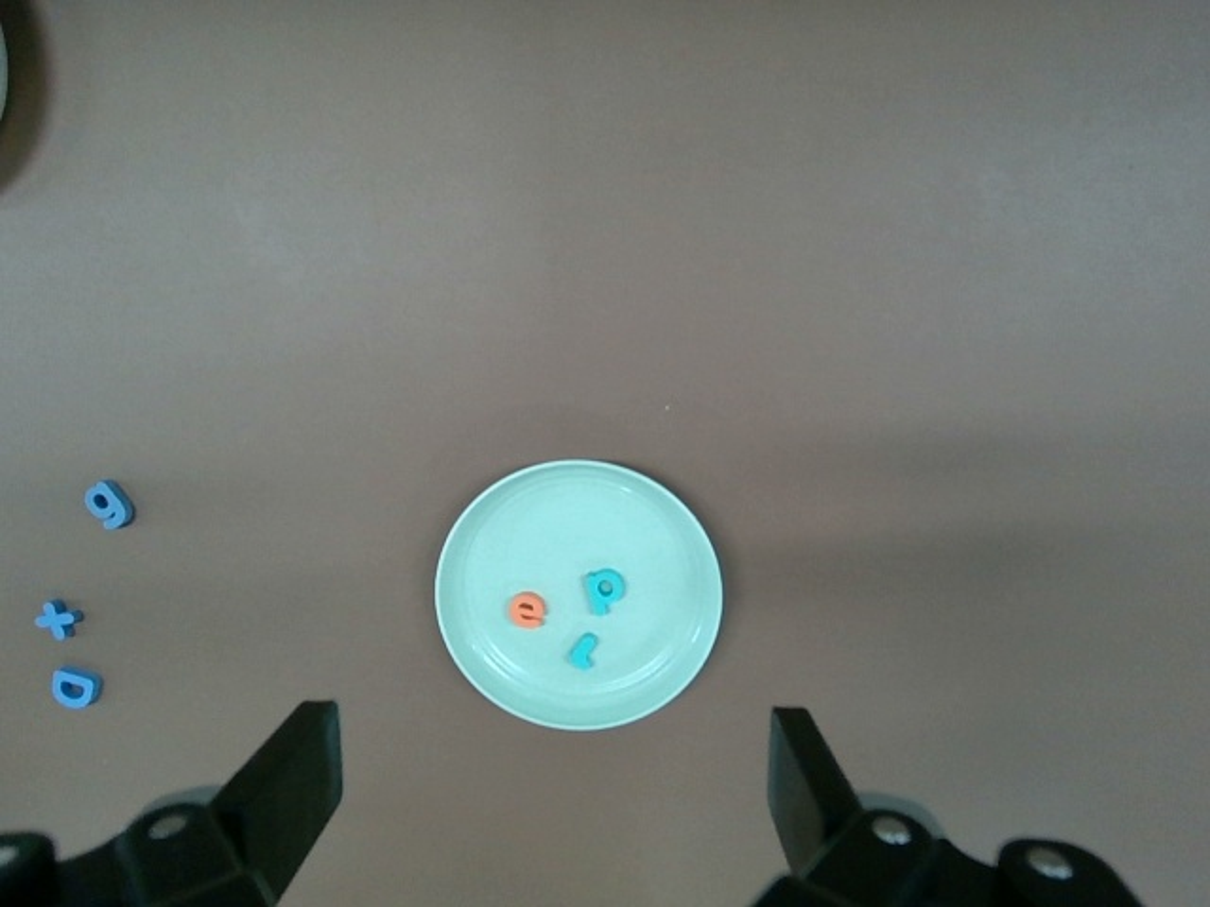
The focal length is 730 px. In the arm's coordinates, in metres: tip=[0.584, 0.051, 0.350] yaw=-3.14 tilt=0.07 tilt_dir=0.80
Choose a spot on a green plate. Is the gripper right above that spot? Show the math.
Green plate: at (511, 547)
Going straight down, the gripper lands at: (612, 459)
Error right in the image ≈ -0.073 m
Error up in the image ≈ -0.063 m
Image right, in the arm's axes = (cos(yaw), sin(yaw)) = (cos(-3.14), sin(-3.14)) = (-1.000, -0.002)
Image up, in the arm's axes = (-sin(yaw), cos(yaw)) = (0.002, -1.000)
Move = error right × image right + error up × image up = -0.073 × (-1.000, -0.002) + (-0.063) × (0.002, -1.000) = (0.073, 0.063) m
Target = tip + move = (0.584, 0.051) + (0.073, 0.063) = (0.657, 0.114) m
Distance to move = √(0.073² + 0.063²) = 0.096 m
Lined up (within 0.02 m)? 0.096 ≥ 0.02, so no
